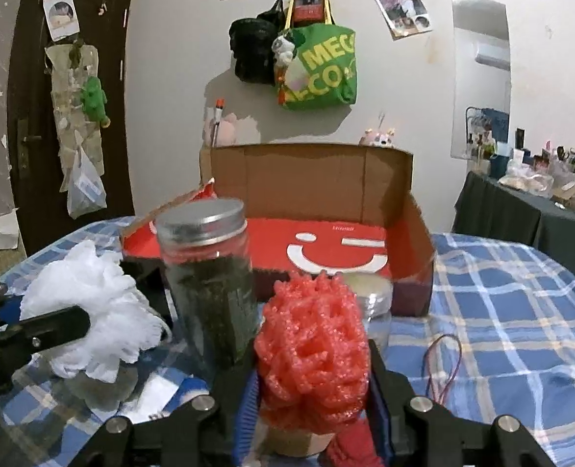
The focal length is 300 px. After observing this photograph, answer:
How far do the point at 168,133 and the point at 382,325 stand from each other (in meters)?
1.617

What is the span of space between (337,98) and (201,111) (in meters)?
0.697

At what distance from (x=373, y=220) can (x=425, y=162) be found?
0.935 metres

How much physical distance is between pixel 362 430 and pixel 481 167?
4.403 ft

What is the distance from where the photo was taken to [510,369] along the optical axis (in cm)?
18.0

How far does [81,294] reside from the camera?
0.453 ft

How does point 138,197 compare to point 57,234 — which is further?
point 138,197

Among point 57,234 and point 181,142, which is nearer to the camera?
point 57,234

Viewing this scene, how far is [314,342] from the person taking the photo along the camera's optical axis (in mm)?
84

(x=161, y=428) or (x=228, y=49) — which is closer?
(x=161, y=428)

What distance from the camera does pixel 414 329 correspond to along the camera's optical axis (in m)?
0.245

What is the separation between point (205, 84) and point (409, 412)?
1593mm

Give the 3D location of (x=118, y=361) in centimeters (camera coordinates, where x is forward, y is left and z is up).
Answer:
(15.2, 10.6, -7.5)

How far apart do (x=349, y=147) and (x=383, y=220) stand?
5.36 inches

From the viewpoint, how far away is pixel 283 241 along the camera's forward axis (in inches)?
17.46

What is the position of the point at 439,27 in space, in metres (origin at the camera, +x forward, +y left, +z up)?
(1.003, -0.651, 0.971)

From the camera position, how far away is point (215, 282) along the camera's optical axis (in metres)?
0.168

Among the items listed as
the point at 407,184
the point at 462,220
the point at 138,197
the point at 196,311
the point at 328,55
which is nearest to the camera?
the point at 196,311

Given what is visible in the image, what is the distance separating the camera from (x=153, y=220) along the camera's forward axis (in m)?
0.394

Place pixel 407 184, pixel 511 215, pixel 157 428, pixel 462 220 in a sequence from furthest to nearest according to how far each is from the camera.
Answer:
pixel 462 220
pixel 511 215
pixel 407 184
pixel 157 428

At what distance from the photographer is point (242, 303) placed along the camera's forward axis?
7.16 inches

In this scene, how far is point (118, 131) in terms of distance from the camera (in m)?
1.479

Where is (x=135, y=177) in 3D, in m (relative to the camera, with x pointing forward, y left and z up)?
(1.638, 0.918, 0.359)
